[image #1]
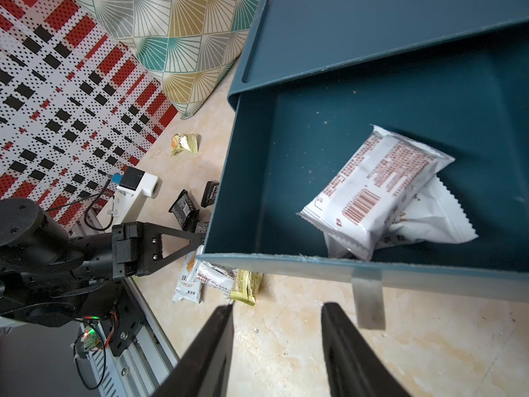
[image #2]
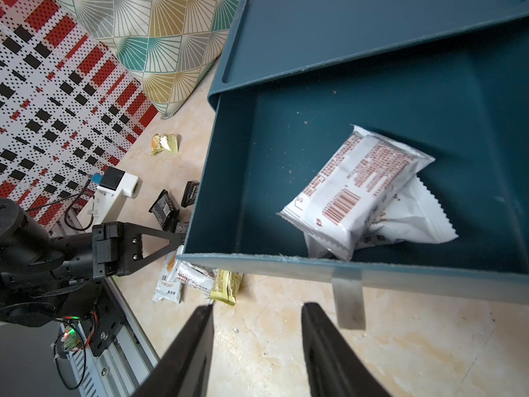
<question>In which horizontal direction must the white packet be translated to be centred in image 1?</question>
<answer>Left.</answer>
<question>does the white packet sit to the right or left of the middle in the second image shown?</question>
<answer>Right.</answer>
